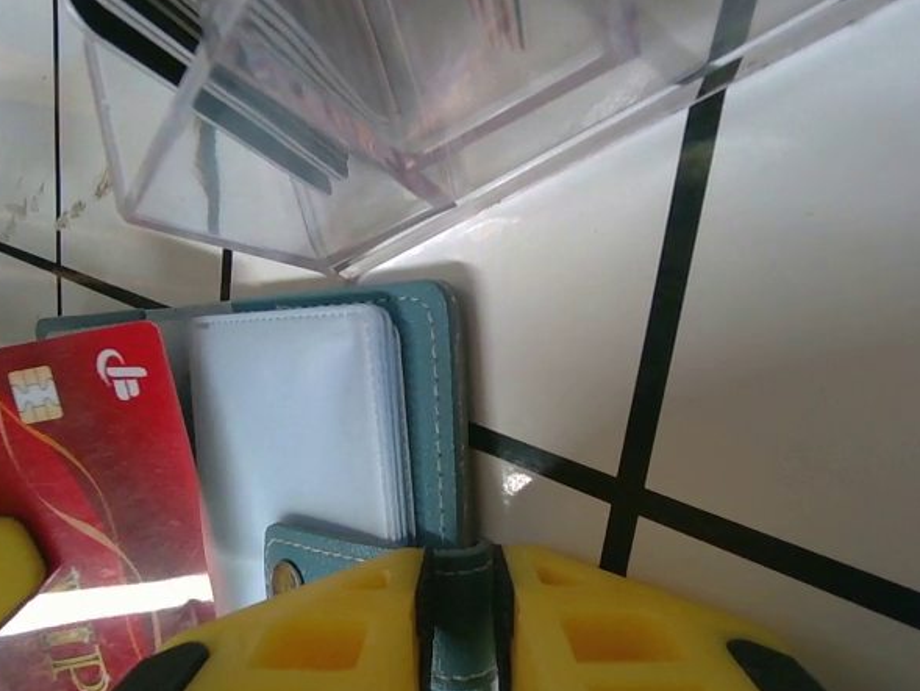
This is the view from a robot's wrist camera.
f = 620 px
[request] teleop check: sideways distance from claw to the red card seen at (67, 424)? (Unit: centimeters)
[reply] 8.1 to the left
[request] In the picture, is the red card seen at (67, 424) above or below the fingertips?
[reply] Above
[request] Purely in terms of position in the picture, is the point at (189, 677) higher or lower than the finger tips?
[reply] Lower
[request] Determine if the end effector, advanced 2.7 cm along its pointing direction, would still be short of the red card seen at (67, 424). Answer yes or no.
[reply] Yes
